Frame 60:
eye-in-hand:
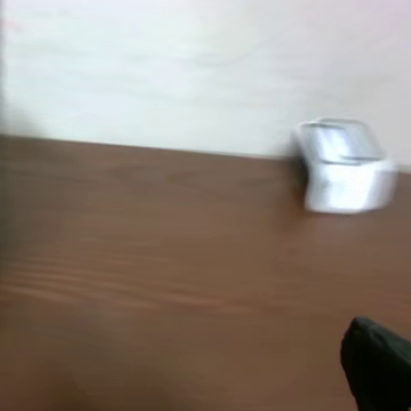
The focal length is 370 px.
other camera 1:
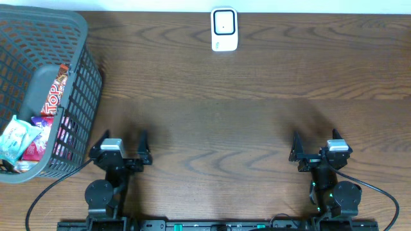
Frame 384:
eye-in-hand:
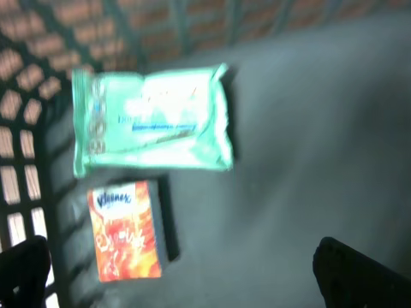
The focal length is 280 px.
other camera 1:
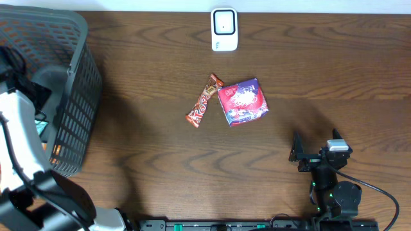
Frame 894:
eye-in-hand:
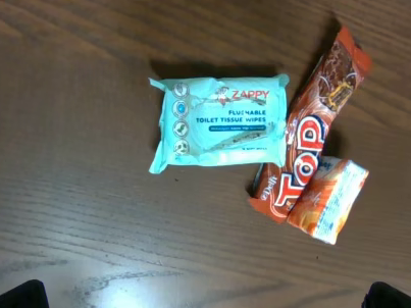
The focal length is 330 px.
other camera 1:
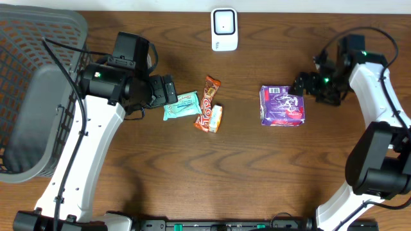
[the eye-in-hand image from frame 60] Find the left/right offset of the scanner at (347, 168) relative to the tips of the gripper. The left-right offset of the scanner at (347, 168) with respect to the end effector is 230 mm to the right.
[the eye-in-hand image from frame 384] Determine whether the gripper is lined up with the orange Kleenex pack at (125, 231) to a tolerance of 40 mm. no
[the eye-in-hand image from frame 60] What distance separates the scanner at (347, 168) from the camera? The range from the camera to the scanner at (347, 168) is 464 mm.
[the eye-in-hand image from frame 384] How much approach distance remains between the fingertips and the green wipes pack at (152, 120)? The gripper's remaining advance to be level with the green wipes pack at (152, 120) is 131 mm.
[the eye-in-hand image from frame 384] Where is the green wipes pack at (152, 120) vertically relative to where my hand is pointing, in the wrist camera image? The vertical component of the green wipes pack at (152, 120)'s offset from the gripper axis, in the wrist image, is 3 mm up.
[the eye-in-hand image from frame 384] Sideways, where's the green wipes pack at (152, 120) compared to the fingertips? I need to move sideways to line up with the green wipes pack at (152, 120), and the move is 21 mm to the left.
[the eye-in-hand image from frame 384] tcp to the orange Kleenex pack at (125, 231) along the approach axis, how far The orange Kleenex pack at (125, 231) lies ahead of the gripper tips, along the gripper axis, by 94 mm.
